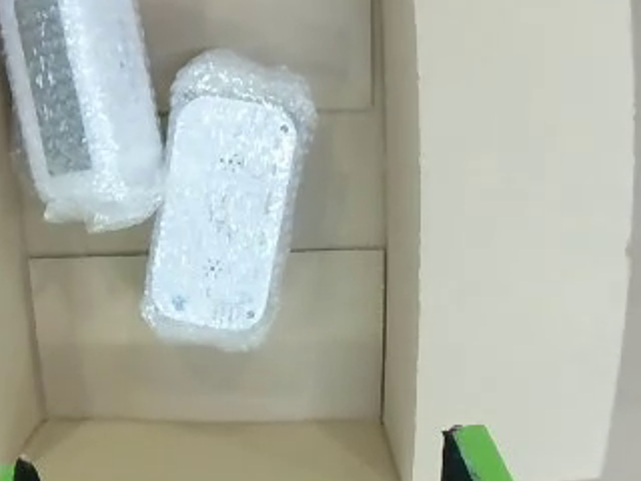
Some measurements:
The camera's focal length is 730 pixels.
How far away from the viewer does the open cardboard box at <509, 169> sit? -> 36.8 cm
Tell me whether the spot at pixel <133, 7> is closer to the camera than the spot at pixel <287, 323>. -> yep
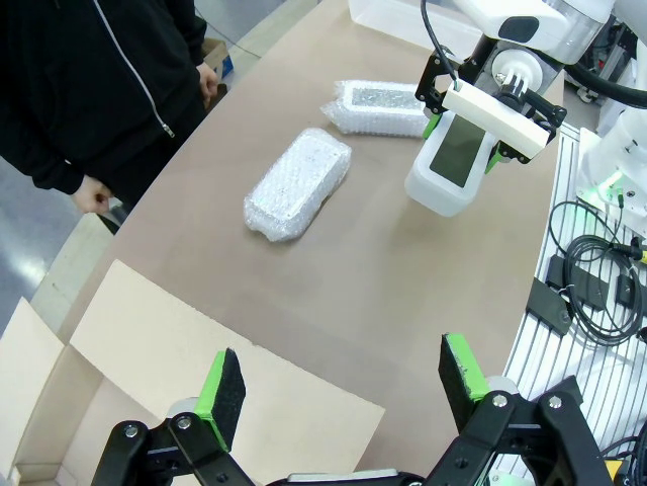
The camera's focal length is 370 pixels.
How far away from the viewer does the held clock at <454, 161> sit? -> 35.3 cm
Tell me whether the spot at pixel <107, 239> is closer to the camera than the spot at pixel <454, 284>. -> nope
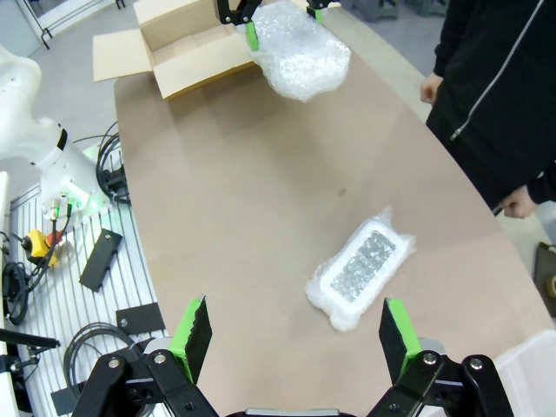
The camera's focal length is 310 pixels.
How far away from the viewer does the spot at pixel <321, 35> sit? -> 29.2 cm
Tell me whether the yellow box at <39, 246> is closer to the camera than the spot at pixel <486, 244>. -> nope
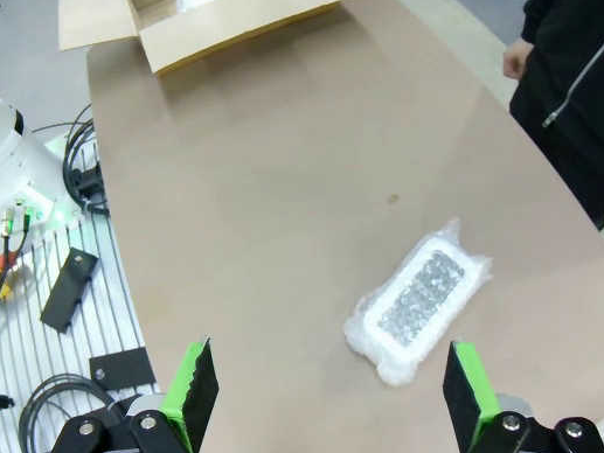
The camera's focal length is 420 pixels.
How far away from the viewer does the wrapped clock at <417, 309> sit? -> 41.5 cm
Tell me whether the spot at pixel <242, 199> is closer to the camera than the spot at pixel <229, 333>. -> nope
